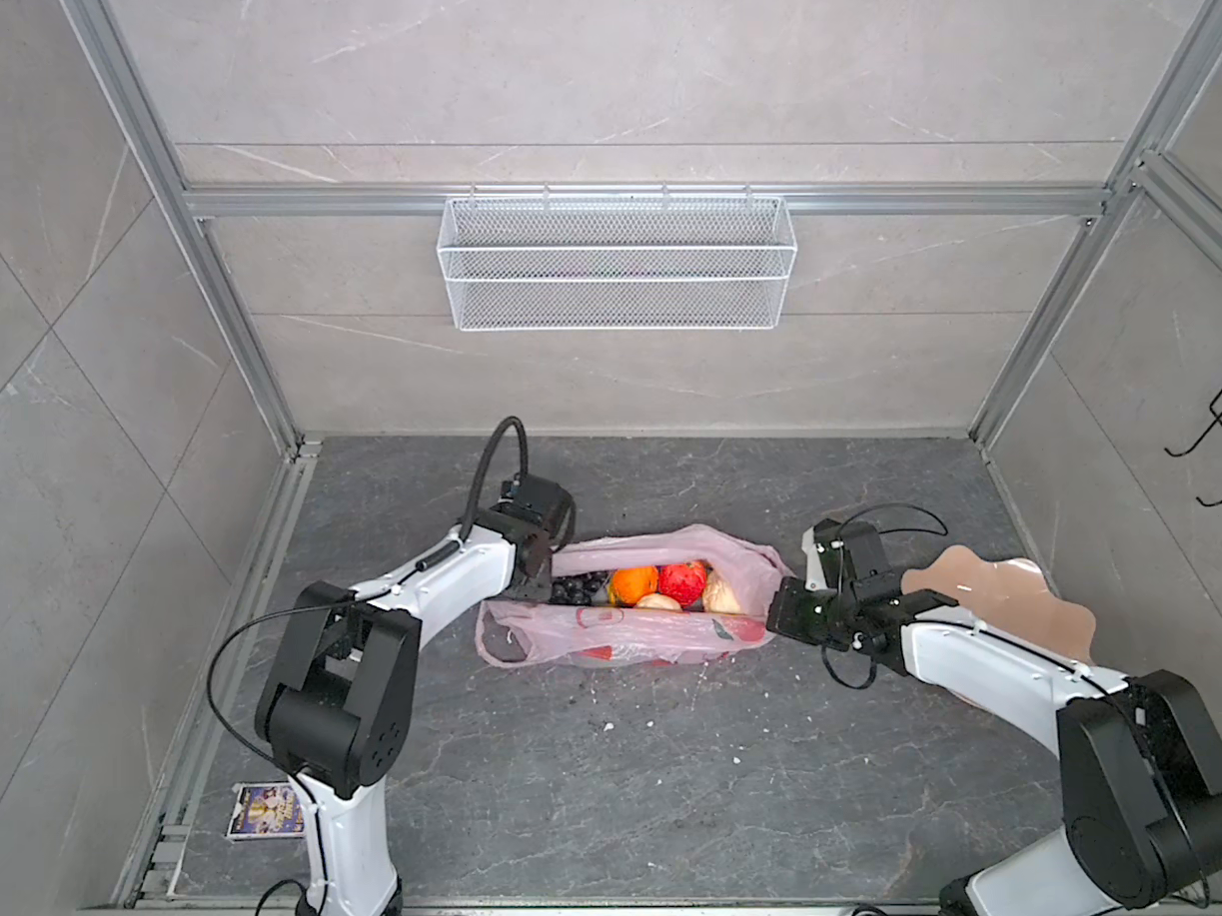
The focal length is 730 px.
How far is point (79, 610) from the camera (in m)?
0.784
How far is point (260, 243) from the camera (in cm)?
100.4
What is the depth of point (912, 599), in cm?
68.8
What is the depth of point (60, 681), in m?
0.762
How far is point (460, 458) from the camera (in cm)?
120.2
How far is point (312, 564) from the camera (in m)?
1.073
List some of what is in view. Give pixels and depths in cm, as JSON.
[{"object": "pink scalloped plate", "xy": [1015, 593], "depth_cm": 99.4}, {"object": "white wire mesh basket", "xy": [489, 283], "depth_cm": 100.7}]
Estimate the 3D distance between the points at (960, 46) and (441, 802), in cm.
105.3
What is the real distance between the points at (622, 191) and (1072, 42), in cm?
52.6
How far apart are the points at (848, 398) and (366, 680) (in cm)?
96.1
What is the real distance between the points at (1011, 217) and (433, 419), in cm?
91.6
